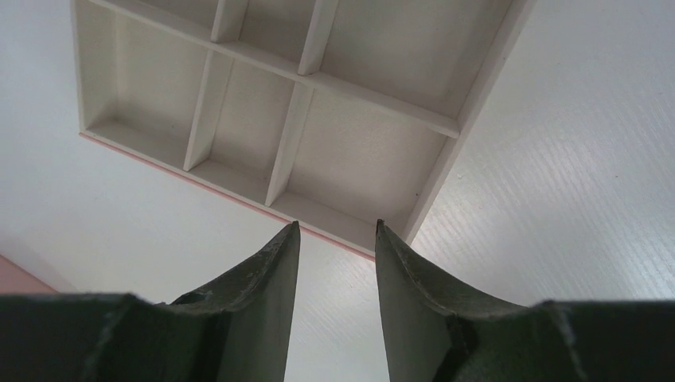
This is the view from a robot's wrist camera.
Is the surface at (146, 82) in excess of 10 centimetres from the lens? (Y/N)
Y.
What depth would a depth sensor at the camera report for the surface at (334, 274)?
25.1 centimetres.
Is the distance from the camera to the surface at (87, 99) smaller than the distance from the camera to the surface at (89, 161)? (Y/N)
Y.
quick q: the surface at (186, 185) farther from cam than the surface at (620, 272)? (Y/N)
Y.
Tell me how far into the scene the surface at (68, 104) sits, measured from the camera.
24.7 centimetres.
